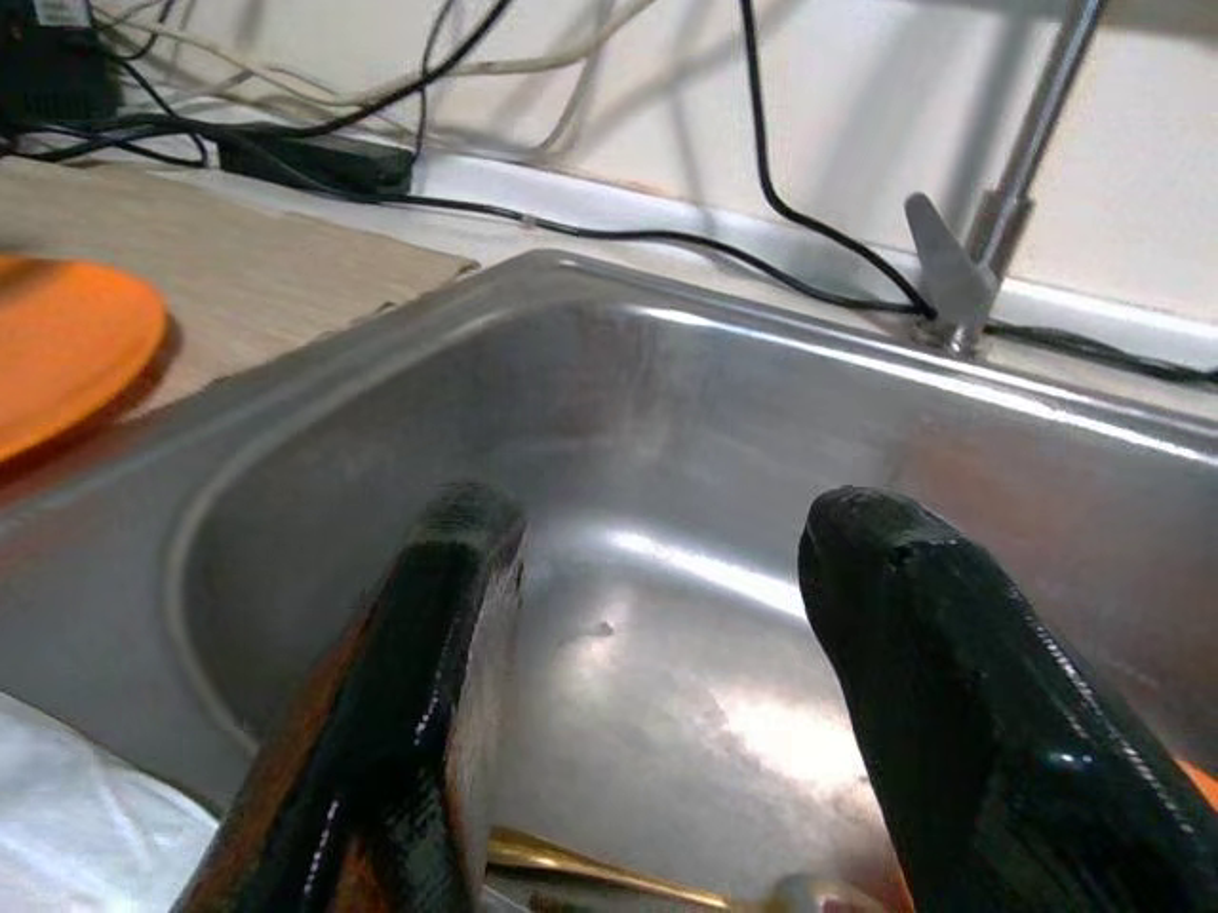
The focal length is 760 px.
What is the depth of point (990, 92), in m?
0.454
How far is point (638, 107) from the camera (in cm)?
53.2
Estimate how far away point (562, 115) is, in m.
0.550
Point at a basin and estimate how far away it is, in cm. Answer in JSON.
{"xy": [667, 423], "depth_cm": 48.3}
